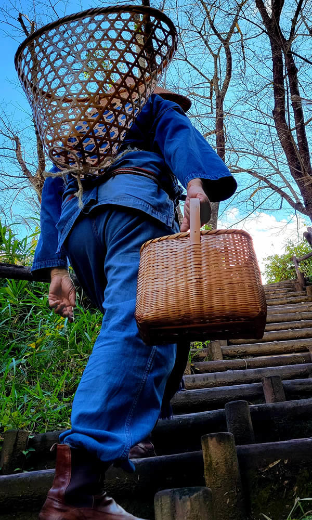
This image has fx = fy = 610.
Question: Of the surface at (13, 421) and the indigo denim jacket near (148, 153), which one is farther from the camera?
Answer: The surface at (13, 421)

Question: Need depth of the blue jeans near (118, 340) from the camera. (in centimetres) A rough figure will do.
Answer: 180 centimetres

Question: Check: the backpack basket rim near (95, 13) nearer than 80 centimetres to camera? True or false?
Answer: False

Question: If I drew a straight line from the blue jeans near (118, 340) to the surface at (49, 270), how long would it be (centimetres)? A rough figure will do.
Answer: 59 centimetres

